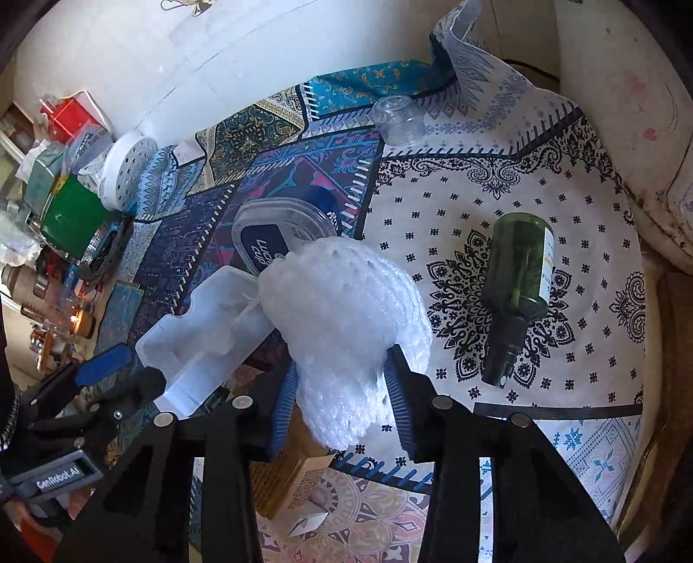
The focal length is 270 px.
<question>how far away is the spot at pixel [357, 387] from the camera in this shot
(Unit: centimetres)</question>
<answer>9.6 centimetres</answer>
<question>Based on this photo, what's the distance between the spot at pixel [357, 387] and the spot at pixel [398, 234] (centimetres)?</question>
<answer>12.7 centimetres</answer>
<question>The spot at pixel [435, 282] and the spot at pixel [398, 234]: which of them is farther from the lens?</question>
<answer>The spot at pixel [398, 234]</answer>
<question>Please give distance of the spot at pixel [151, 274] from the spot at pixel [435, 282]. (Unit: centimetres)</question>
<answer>39.2 centimetres</answer>
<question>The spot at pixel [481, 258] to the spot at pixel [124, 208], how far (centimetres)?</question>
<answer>64.2 centimetres</answer>
